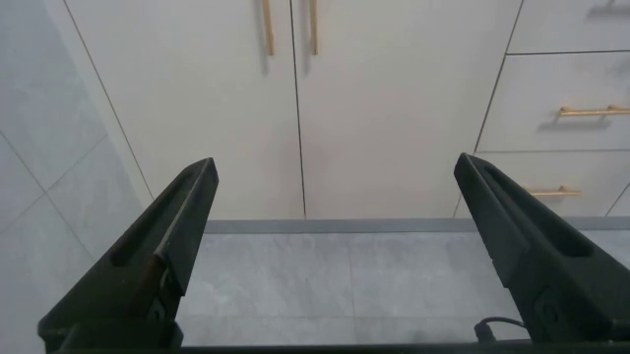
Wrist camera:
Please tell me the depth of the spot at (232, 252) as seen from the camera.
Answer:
about 95.9 centimeters
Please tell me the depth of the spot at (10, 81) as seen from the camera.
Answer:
about 50.0 centimeters
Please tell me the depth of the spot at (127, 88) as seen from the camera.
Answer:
about 65.9 centimeters
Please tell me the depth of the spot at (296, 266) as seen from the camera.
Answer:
about 92.1 centimeters
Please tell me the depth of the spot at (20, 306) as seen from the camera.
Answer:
about 50.9 centimeters
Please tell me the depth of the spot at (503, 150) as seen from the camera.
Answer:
about 77.4 centimeters
